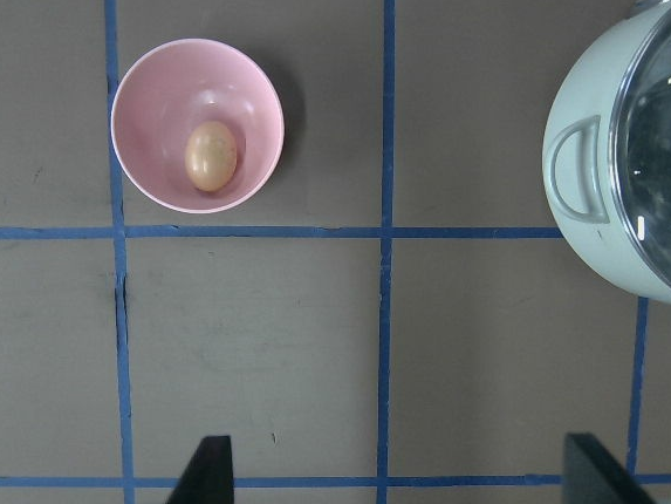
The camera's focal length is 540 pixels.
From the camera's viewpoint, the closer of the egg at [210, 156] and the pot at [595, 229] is the pot.
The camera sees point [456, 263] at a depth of 49cm.
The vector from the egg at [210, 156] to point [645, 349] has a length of 43cm.
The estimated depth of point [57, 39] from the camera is 47cm.
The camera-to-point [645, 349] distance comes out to 50cm.
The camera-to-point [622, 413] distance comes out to 51cm.
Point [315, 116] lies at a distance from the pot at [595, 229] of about 25cm.
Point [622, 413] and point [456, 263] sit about 22cm from each other.
